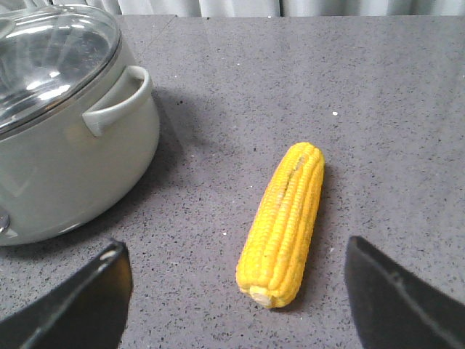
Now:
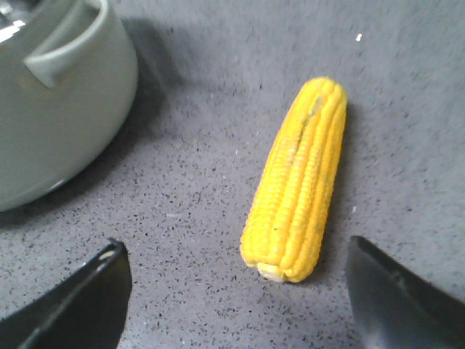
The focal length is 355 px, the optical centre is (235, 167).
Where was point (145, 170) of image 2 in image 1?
[154, 215]
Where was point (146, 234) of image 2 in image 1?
[152, 269]
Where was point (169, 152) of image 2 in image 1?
[175, 200]
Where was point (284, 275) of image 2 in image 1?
[272, 296]
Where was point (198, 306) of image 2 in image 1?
[197, 331]
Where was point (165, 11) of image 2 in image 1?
[176, 87]
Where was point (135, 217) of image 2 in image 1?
[143, 255]
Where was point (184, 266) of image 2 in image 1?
[185, 297]
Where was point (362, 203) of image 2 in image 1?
[337, 245]
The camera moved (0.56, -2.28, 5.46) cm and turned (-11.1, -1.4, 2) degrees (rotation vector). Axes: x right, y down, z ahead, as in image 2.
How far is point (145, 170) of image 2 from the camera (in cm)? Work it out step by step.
In image 1: (154, 215)
Lens distortion: small
Without the rotation = (154, 215) rotated by (11.1, 1.4, -2) degrees = (164, 148)
Parallax in y = 148 − 170 = -22 px
Pixels from centre = 148 − 167 = -19 px
Depth = (focal length × move down − pixels from centre × move ahead) / parallax = (355 × (-2.28) − (-19) × 5.46) / (-22) = (-809.4 − (-103.74)) / (-22) = -705.66 / (-22) = 32.1 cm
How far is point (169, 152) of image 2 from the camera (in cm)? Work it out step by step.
In image 1: (175, 200)
Lens distortion: small
Without the rotation = (175, 200) rotated by (11.1, 1.4, -2) degrees = (184, 133)
Parallax in y = 133 − 152 = -19 px
Pixels from centre = 133 − 167 = -34 px
Depth = (focal length × move down − pixels from centre × move ahead) / parallax = (355 × (-2.28) − (-34) × 5.46) / (-19) = (-809.4 − (-185.64)) / (-19) = -623.76 / (-19) = 32.8 cm
